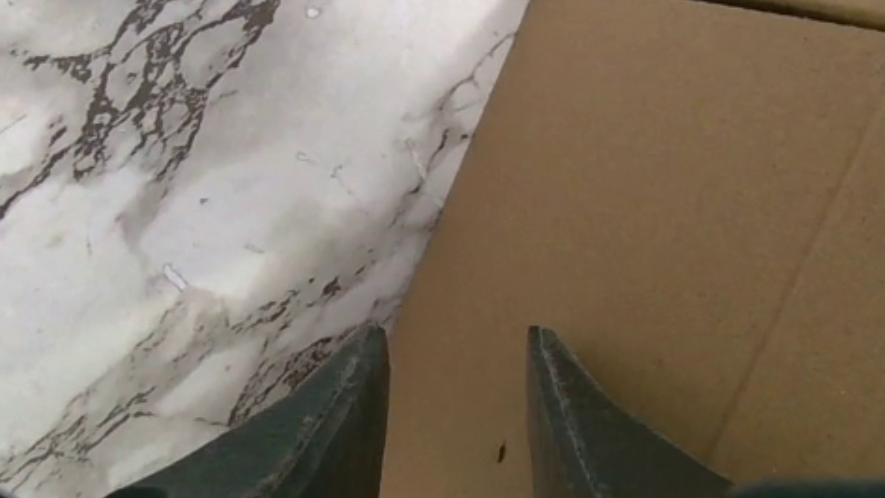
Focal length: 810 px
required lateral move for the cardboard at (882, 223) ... right
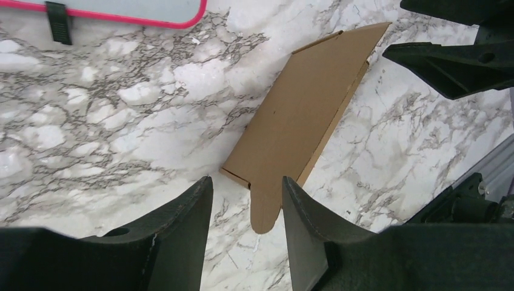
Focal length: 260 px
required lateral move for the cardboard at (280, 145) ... right
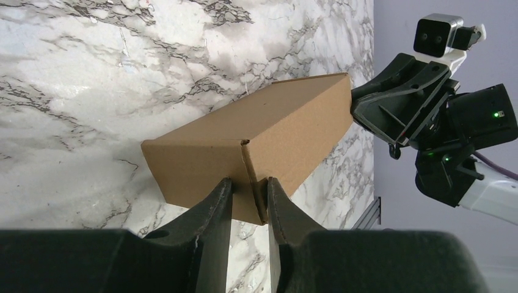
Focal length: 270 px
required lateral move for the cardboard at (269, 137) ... right
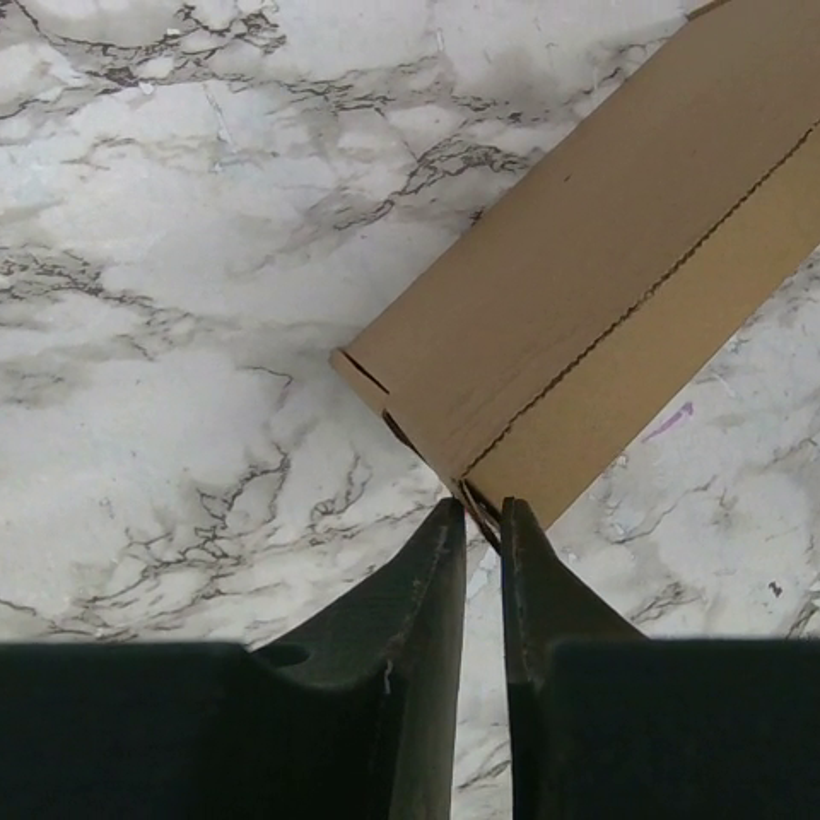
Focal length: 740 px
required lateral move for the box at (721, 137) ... right
